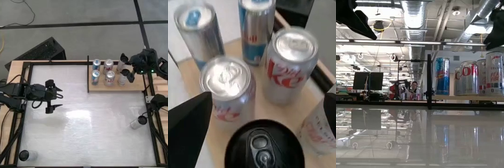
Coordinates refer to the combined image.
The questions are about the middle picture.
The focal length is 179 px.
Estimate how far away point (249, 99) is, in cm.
19.4
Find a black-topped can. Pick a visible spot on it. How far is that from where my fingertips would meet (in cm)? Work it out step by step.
Where the fingertips would meet: pixel (270, 99), depth: about 10.9 cm
Black-topped can: pixel (264, 143), depth: about 12.1 cm
Ahead = object depth - fingertip depth = 12.1 - 10.9 = 1.2 cm
Right of the fingertips: about -0.3 cm
Down from the fingertips: about 3.2 cm
Distance = sqrt(ahead^2 + right^2 + down^2) = sqrt(1.2^2 + (-0.3)^2 + 3.2^2) = 3.4 cm
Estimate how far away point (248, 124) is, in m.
0.13
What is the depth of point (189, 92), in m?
0.32
